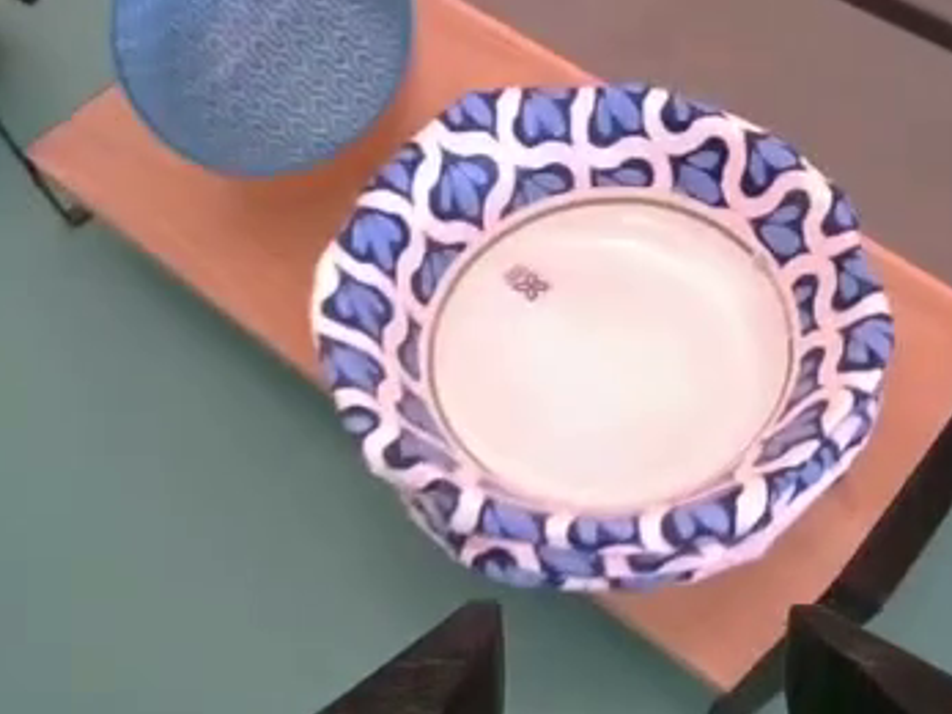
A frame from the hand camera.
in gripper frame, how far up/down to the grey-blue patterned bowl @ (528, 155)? up 2.2 inches
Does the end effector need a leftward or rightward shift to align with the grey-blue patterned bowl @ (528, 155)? left
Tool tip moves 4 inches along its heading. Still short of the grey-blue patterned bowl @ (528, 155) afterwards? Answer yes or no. yes
